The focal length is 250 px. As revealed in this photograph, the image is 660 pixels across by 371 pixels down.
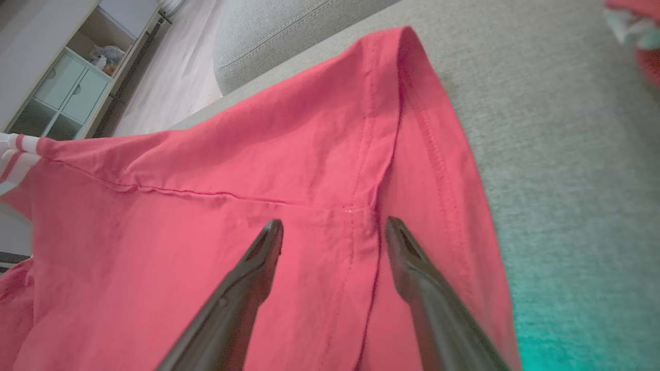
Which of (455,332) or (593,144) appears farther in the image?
(593,144)

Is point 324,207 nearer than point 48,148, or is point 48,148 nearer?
point 324,207

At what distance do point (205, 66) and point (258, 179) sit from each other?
157.1 centimetres

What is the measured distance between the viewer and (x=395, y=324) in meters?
0.09

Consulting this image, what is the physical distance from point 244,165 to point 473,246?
13.3 cm

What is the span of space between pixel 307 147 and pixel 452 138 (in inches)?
2.85

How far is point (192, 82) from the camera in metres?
1.39

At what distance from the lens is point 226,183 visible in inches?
6.44

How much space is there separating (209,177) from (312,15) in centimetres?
28.4

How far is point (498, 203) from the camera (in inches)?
3.61

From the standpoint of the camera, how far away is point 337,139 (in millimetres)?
135

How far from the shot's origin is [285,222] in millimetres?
133

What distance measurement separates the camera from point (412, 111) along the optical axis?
12.2 centimetres

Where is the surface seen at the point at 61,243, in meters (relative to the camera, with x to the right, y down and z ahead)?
(-0.223, 0.031, 0.201)

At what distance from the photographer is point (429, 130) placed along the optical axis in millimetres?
115

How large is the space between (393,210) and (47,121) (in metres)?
2.33

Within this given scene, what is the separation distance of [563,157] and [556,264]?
3.9 centimetres

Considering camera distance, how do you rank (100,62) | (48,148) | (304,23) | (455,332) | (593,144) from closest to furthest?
(455,332) < (593,144) < (48,148) < (304,23) < (100,62)

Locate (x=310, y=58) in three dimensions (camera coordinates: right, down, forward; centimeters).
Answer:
(-1.7, -12.6, 21.6)

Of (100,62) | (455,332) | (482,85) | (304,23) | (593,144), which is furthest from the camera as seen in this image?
(100,62)

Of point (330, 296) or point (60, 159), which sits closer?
point (330, 296)

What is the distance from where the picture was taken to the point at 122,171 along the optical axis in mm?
201

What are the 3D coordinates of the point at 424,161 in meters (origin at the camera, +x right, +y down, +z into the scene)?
(0.041, -0.019, 0.111)
